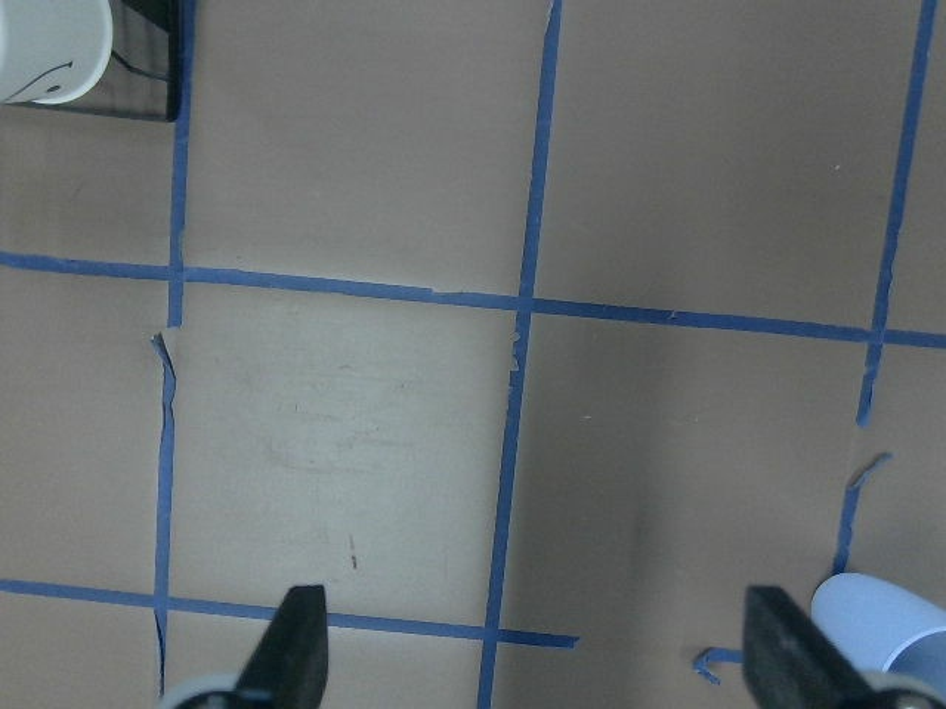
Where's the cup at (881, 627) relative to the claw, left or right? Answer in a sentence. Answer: Relative to the end effector, the cup at (881, 627) falls on the right.
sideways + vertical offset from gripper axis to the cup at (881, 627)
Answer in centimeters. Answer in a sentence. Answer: The sideways and vertical offset from the gripper's axis to the cup at (881, 627) is 22.6 cm right and 13.0 cm down.
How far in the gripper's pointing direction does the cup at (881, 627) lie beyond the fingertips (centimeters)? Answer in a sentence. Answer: The forward distance from the fingertips along the gripper's axis to the cup at (881, 627) is 23.4 cm.
